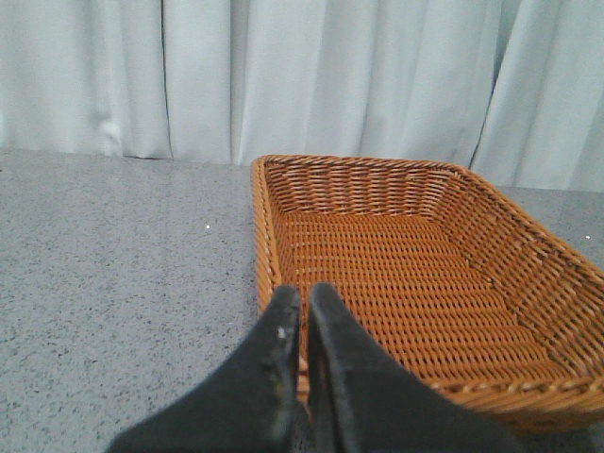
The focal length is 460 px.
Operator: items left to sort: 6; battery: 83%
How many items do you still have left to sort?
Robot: I have 6 items left to sort.
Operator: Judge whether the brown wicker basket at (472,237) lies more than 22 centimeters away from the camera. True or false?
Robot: True
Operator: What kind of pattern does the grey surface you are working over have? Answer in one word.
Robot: Speckled
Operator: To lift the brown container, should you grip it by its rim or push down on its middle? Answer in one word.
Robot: Rim
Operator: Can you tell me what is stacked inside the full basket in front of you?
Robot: Nothing is stacked inside it, as the basket is empty.
